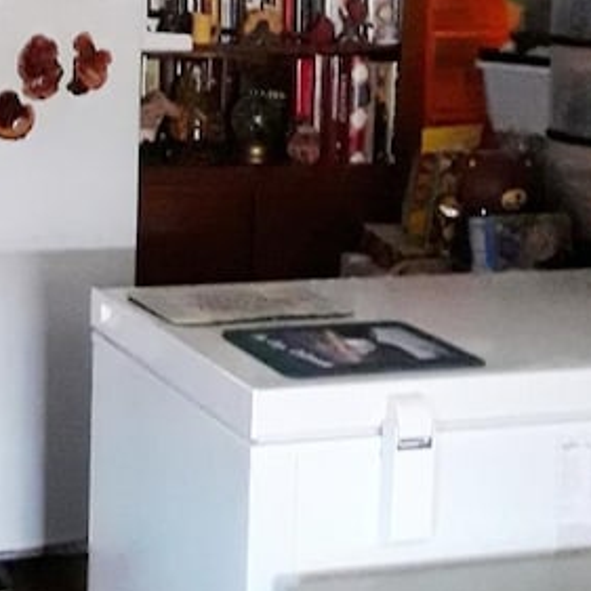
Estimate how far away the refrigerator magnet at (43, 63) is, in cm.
263.3
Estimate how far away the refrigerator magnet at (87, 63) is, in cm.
266.6
